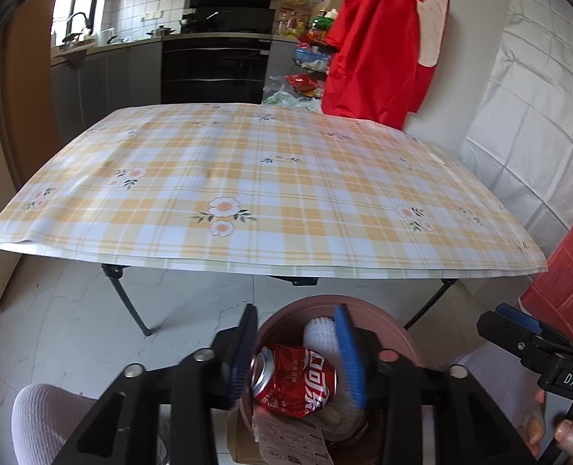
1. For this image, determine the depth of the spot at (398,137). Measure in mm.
675 mm
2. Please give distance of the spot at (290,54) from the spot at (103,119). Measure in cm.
161.9 cm
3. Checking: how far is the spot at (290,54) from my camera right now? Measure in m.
1.571 m
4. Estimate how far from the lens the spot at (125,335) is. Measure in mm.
573 mm
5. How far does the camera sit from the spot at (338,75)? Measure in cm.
78.2 cm
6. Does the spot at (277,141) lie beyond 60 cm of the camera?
no
